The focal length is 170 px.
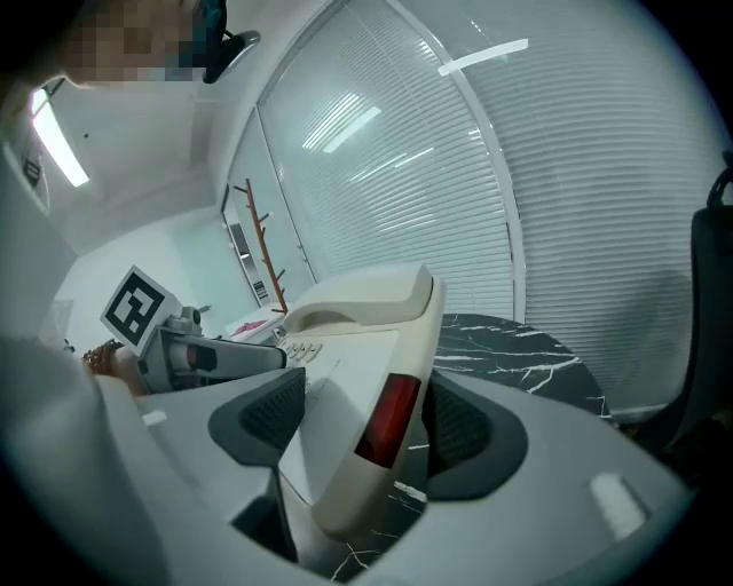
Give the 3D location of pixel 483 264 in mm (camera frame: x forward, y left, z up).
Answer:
(504, -389, 82)

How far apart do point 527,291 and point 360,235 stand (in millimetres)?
681

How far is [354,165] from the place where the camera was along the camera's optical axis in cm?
63.2

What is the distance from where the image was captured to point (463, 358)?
1.349ft

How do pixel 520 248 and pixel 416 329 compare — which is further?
pixel 520 248

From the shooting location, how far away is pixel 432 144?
44.0 centimetres

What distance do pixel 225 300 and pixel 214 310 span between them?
22.5 cm

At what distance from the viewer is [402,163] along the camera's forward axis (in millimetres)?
526

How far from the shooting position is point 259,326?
1155 mm

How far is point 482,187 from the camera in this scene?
1.360 feet

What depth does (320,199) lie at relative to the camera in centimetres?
81.8

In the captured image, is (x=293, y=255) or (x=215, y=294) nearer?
(x=293, y=255)

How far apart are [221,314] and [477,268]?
10.234 feet

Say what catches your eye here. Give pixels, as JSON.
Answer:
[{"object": "dark red panel", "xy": [389, 418]}]

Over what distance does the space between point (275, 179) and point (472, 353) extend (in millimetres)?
1374

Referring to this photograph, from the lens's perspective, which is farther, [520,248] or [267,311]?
[267,311]

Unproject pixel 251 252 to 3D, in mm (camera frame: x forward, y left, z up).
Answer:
(1755, 1315, 430)

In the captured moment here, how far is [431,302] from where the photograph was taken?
9.6 cm
